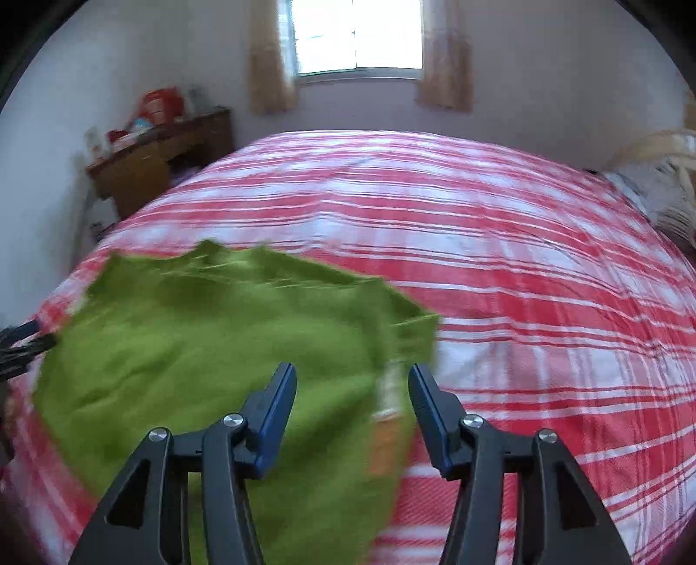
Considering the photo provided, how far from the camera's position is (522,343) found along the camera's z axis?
7.29 inches

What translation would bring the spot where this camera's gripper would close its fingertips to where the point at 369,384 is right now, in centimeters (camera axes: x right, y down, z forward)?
(1.1, 1.7, 3.2)

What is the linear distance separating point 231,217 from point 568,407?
18.85 inches

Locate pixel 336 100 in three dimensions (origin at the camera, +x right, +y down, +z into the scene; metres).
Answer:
(-0.100, -1.444, 1.543)

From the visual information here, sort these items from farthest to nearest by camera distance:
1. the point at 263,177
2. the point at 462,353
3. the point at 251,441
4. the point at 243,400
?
the point at 263,177 → the point at 462,353 → the point at 243,400 → the point at 251,441

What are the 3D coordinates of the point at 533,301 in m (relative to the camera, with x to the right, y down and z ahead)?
(0.179, 0.002, 0.217)

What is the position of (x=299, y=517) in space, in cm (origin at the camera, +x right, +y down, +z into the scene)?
(-2.6, 11.0, 9.9)

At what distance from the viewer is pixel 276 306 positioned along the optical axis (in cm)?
21.7

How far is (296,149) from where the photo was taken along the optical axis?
737 mm

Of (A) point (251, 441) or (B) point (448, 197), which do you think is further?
(B) point (448, 197)

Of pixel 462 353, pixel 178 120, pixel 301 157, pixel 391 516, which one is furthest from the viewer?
pixel 178 120

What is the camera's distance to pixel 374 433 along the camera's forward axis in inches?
5.39

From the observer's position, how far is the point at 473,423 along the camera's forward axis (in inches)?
2.82

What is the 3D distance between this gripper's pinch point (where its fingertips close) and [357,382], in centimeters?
3.8

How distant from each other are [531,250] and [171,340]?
1.345 ft

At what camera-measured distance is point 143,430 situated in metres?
0.130

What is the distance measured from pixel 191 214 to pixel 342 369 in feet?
1.404

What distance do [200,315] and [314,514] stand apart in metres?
0.194

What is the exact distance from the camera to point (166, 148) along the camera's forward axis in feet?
4.050

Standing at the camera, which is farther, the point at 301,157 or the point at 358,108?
the point at 358,108

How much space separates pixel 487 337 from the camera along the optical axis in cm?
19.5

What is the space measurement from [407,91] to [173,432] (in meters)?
2.037

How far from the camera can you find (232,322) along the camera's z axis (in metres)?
0.208

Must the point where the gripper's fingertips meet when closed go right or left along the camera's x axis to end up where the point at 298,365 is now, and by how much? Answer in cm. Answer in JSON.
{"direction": "left", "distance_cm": 3.7}

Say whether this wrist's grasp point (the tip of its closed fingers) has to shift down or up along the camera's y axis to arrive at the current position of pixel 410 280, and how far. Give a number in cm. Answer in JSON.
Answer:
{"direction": "up", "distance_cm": 5.4}

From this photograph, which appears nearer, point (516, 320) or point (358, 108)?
point (516, 320)

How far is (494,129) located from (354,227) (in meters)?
1.793
